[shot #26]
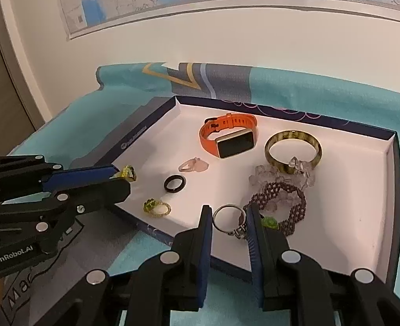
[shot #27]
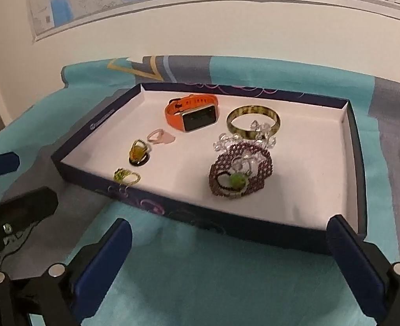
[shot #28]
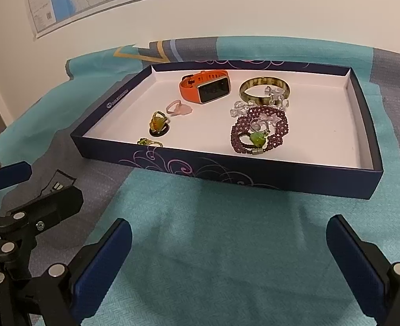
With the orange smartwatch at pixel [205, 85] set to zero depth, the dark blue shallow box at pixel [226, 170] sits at -92 mm.
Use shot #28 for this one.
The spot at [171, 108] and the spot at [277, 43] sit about 197 mm from each other.
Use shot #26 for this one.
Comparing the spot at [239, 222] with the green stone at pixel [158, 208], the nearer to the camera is the spot at [239, 222].
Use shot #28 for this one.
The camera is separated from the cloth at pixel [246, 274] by 135 mm.
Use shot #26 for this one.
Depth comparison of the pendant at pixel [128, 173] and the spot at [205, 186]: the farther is the spot at [205, 186].
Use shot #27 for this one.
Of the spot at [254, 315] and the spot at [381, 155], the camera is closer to the spot at [254, 315].
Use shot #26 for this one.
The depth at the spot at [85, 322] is 50 mm.
